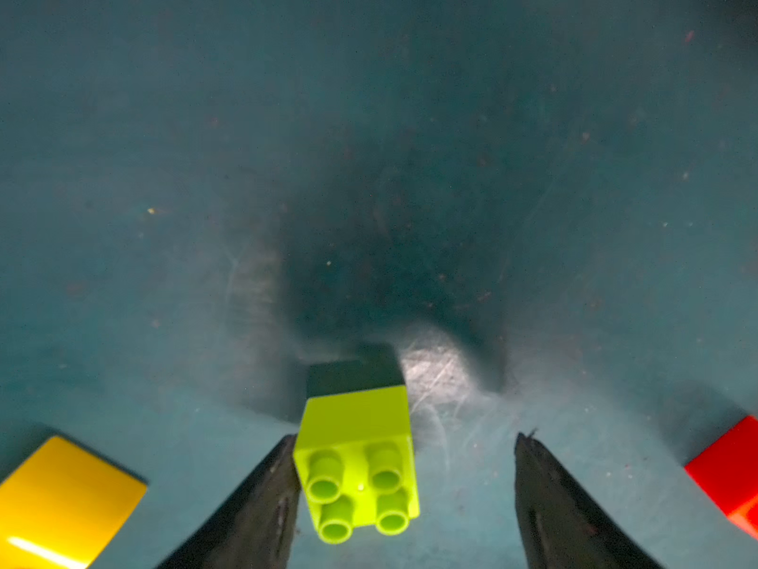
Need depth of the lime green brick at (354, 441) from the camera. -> Roughly 8.3 centimeters.
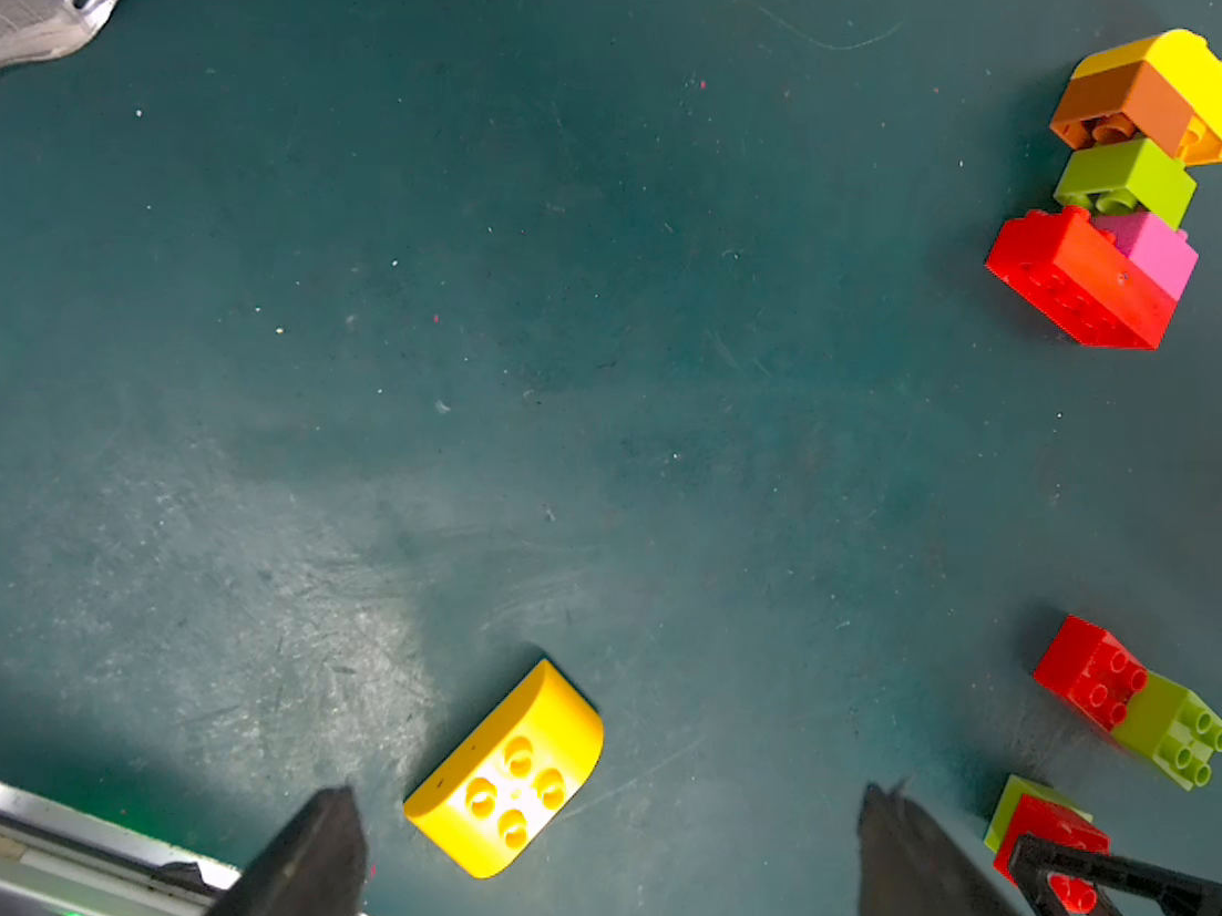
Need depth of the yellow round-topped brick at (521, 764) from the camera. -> Roughly 23.2 centimeters.
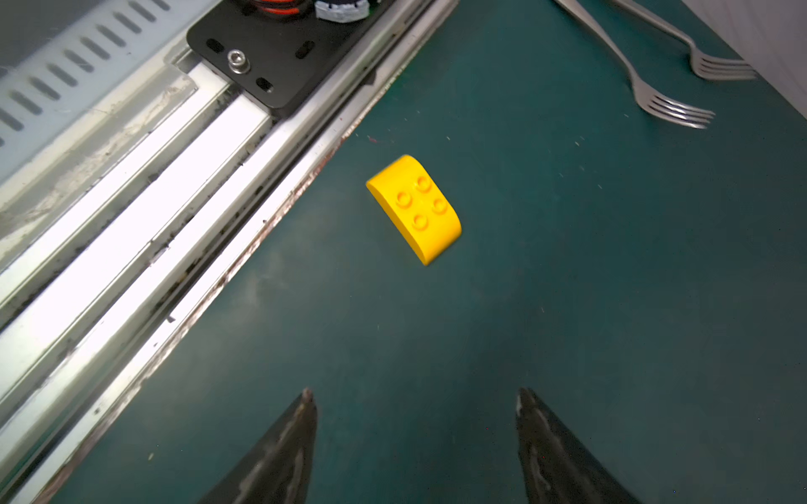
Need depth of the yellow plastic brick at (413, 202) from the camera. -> Roughly 18.5 centimeters.
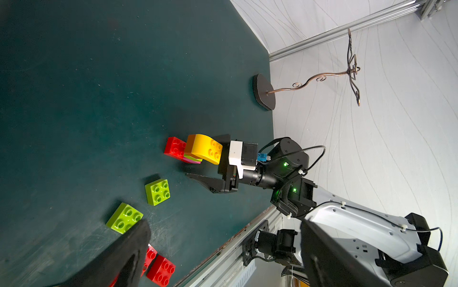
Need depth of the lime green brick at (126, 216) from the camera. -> Roughly 22.6 centimeters.
